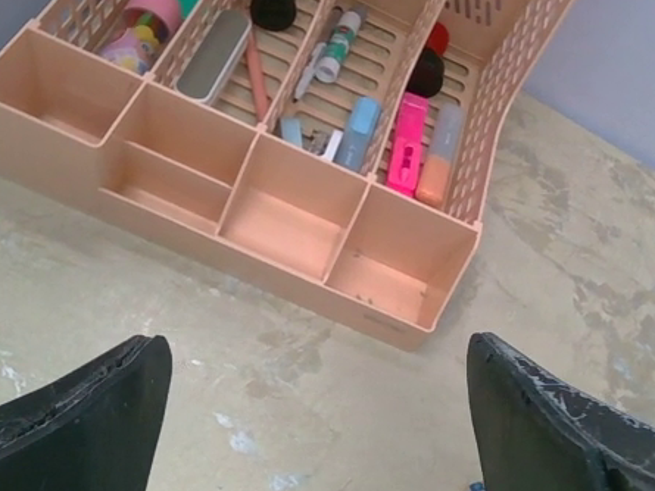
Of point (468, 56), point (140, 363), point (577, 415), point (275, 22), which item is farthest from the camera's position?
point (468, 56)

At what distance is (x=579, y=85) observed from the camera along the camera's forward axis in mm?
612

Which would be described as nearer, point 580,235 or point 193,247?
point 193,247

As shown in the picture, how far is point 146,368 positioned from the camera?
0.428 ft

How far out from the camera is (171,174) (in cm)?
43.0

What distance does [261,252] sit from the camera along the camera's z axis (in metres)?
0.45

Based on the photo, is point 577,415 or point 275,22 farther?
point 275,22

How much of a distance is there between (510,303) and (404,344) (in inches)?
4.35

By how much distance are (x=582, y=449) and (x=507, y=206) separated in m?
0.50

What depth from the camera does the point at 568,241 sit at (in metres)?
0.56

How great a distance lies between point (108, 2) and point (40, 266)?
0.22m

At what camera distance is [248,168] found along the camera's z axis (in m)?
0.42

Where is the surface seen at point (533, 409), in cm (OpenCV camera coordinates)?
(3.2, 2.5, 9.7)

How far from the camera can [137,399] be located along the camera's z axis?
0.12 m

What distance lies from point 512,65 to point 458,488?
33.0 centimetres

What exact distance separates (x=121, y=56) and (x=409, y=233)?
246 millimetres

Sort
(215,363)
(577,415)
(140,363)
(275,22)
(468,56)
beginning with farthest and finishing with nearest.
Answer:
(468,56)
(275,22)
(215,363)
(140,363)
(577,415)

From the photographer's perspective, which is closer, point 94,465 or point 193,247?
point 94,465

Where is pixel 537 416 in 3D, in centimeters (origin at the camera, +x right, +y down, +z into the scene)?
(3.2, 2.6, 9.5)

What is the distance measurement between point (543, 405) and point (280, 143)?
33.6 centimetres

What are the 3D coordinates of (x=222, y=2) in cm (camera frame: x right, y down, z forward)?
(-8.6, -20.0, 52.1)

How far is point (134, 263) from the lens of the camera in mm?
444

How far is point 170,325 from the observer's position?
43.0 centimetres
